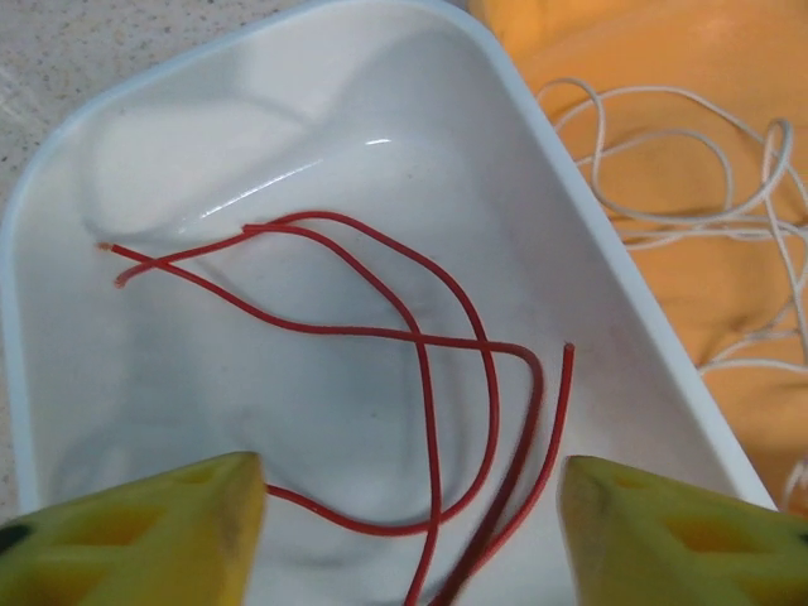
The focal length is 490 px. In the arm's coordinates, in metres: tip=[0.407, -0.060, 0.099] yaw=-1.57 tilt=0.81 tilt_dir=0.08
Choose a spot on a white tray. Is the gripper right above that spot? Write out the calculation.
White tray: at (38, 253)
Where the gripper would land: (431, 479)
Gap right in the picture ≈ -0.120 m
Gap up in the picture ≈ 0.066 m
Picture right, in the arm's axes = (cos(yaw), sin(yaw)) = (cos(-1.57), sin(-1.57)) = (0.001, -1.000)
Picture up, in the arm's axes = (-sin(yaw), cos(yaw)) = (1.000, 0.001)
Move = gap right · picture right + gap up · picture up = -0.120 · (0.001, -1.000) + 0.066 · (1.000, 0.001) = (0.066, 0.120) m
Goal = tip + move = (0.407, -0.060) + (0.066, 0.120) = (0.473, 0.060) m
Length of the move = √(0.066² + 0.120²) = 0.137 m
Lined up (within 0.02 m)? 0.137 ≥ 0.02, so no
